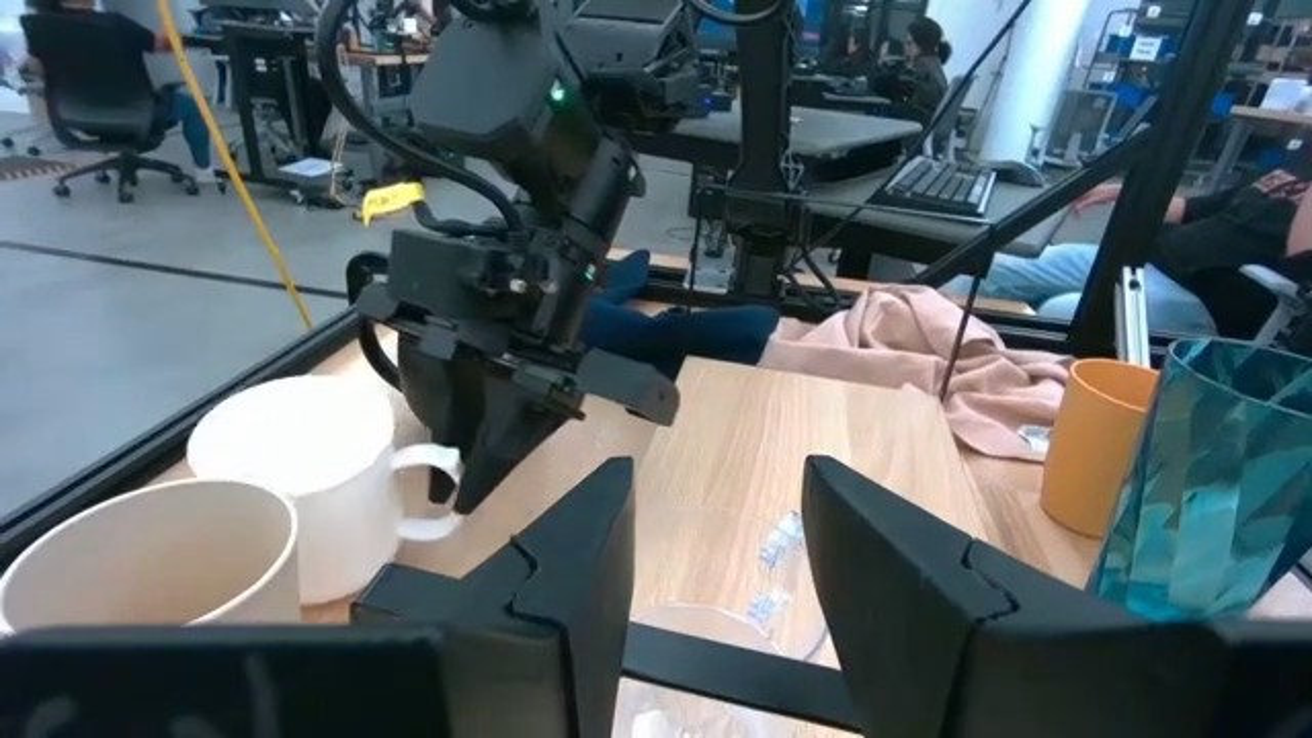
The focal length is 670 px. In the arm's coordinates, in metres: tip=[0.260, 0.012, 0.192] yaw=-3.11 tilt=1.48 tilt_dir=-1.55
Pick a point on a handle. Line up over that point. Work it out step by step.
Handle: at (425, 454)
Going straight down, the gripper lands: below the picture
Offset right in the picture ≈ -0.119 m
Offset up in the picture ≈ 0.193 m
Picture right, in the arm's axes = (cos(yaw), sin(yaw)) = (cos(-3.11), sin(-3.11)) = (-1.000, -0.032)
Picture up, in the arm's axes = (-sin(yaw), cos(yaw)) = (0.032, -1.000)
Move = offset right * picture right + offset up * picture up = -0.119 * (-1.000, -0.032) + 0.193 * (0.032, -1.000) = (0.125, -0.189) m
New position = tip + move = (0.260, 0.012) + (0.125, -0.189) = (0.385, -0.177) m
Length of the move = sqrt(0.125^2 + (-0.189)^2) = 0.227 m
Lined up before moving (within 0.02 m)? 0.227 >= 0.02, so no
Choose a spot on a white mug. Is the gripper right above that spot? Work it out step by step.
White mug: at (294, 437)
Going straight down, the gripper lands: below the picture
Offset right in the picture ≈ -0.179 m
Offset up in the picture ≈ 0.185 m
Picture right, in the arm's axes = (cos(yaw), sin(yaw)) = (cos(-3.11), sin(-3.11)) = (-1.000, -0.032)
Picture up, in the arm's axes = (-sin(yaw), cos(yaw)) = (0.032, -1.000)
Move = offset right * picture right + offset up * picture up = -0.179 * (-1.000, -0.032) + 0.185 * (0.032, -1.000) = (0.185, -0.179) m
New position = tip + move = (0.260, 0.012) + (0.185, -0.179) = (0.445, -0.167) m
Length of the move = sqrt(0.185^2 + (-0.179)^2) = 0.257 m
Lined up (within 0.02 m)? 0.257 >= 0.02, so no
